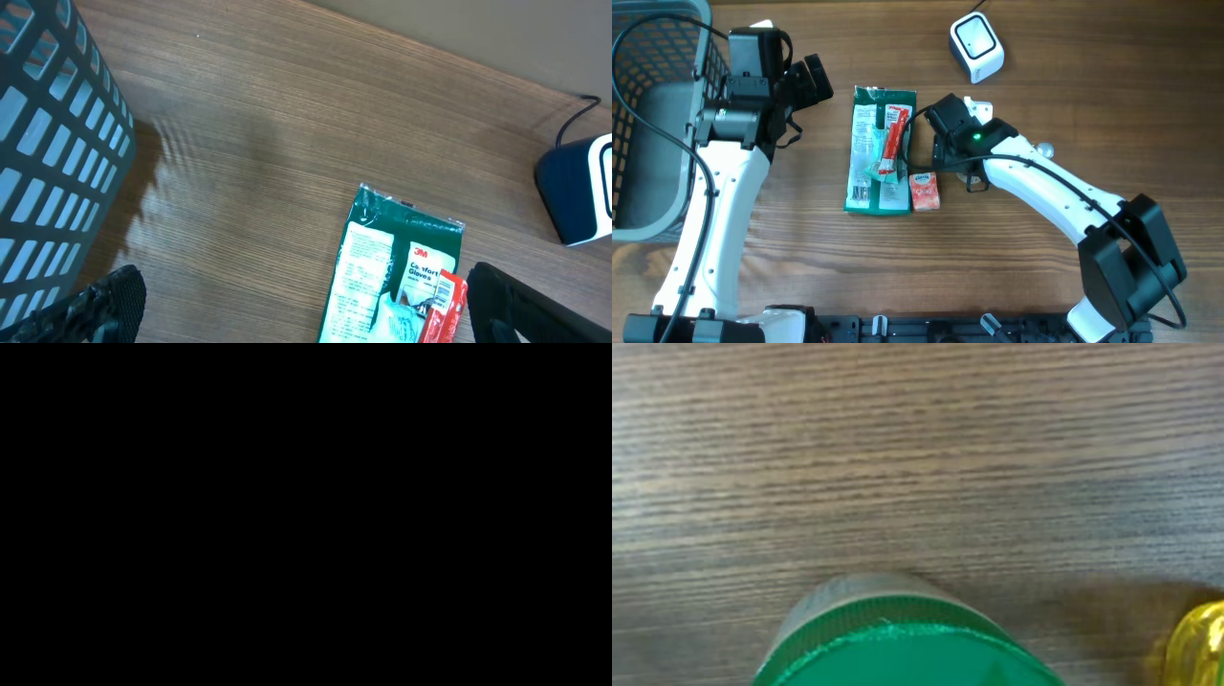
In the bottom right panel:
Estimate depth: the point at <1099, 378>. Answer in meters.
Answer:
0.177
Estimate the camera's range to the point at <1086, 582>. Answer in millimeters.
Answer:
176
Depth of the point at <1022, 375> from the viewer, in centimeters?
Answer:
17.3
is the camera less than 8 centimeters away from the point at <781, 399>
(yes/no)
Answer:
No
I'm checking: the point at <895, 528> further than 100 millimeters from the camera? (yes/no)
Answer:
Yes
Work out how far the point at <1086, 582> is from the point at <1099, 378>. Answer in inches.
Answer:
2.6
